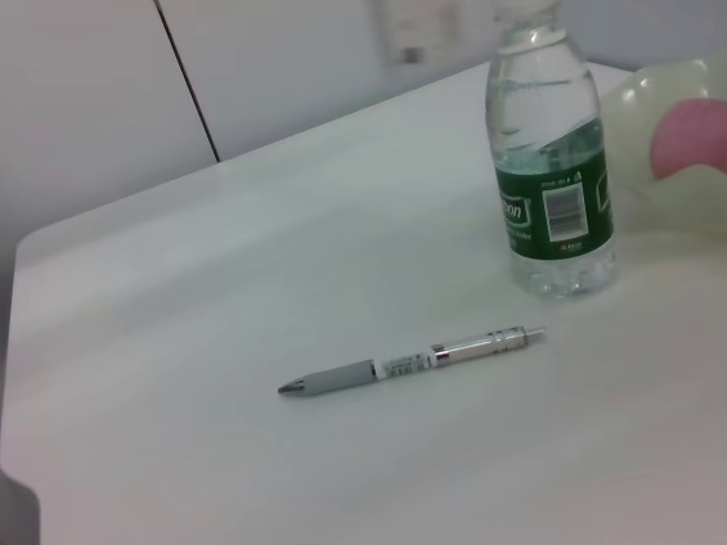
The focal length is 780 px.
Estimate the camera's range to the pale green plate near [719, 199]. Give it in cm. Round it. 42 centimetres or so.
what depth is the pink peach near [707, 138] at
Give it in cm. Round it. That's 47 centimetres.
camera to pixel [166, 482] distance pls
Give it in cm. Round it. I'd estimate 40 centimetres.
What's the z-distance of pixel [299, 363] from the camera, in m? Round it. 0.46 metres or so.
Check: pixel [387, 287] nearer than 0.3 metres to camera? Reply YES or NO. NO
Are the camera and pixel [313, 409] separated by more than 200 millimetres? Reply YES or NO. YES
